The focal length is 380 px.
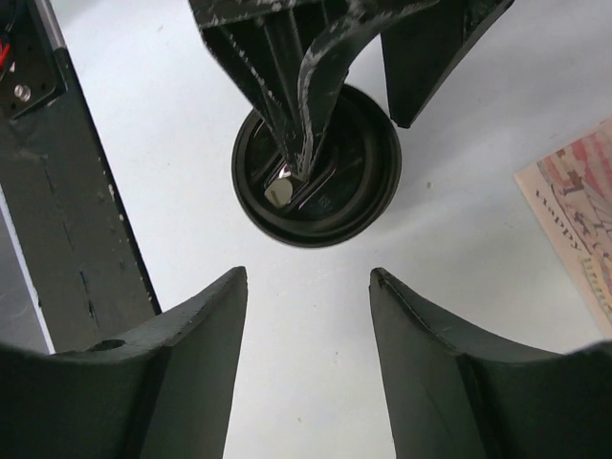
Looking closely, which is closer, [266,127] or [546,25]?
[266,127]

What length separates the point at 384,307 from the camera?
0.12 metres

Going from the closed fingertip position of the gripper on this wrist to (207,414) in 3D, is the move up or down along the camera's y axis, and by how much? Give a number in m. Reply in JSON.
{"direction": "down", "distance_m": 0.029}

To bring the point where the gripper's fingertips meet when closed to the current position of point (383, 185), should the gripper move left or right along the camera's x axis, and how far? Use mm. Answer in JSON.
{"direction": "right", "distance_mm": 37}

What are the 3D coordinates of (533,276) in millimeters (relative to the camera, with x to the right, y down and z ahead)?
(152, 30, 253)

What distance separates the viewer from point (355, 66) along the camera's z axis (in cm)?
28.1

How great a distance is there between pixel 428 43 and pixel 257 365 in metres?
0.26

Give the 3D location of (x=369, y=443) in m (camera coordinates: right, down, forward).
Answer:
(0.045, 0.161, 0.283)

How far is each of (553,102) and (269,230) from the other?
0.21 meters

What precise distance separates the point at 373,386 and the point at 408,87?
0.21m

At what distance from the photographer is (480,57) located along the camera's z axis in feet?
0.85

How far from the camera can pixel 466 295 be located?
0.866 ft

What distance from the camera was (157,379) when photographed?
0.06 m

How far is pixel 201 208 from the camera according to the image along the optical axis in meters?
0.32

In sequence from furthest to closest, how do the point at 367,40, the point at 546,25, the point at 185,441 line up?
the point at 546,25 > the point at 367,40 > the point at 185,441

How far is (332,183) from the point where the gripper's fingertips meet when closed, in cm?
5.3

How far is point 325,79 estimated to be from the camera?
117 mm

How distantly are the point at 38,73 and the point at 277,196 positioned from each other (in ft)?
1.03

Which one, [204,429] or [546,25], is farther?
[546,25]

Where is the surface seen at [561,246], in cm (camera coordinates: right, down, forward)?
(16.1, 0.9, 23.6)

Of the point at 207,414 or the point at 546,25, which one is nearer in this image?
the point at 207,414

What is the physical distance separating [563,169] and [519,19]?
134 mm

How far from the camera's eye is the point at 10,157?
365 millimetres

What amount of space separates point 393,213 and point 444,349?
211 mm

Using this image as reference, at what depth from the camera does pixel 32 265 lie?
36.0cm

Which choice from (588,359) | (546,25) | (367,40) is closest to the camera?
(588,359)

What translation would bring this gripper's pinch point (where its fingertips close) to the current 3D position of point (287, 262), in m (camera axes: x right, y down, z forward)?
(-0.017, 0.007, 0.148)
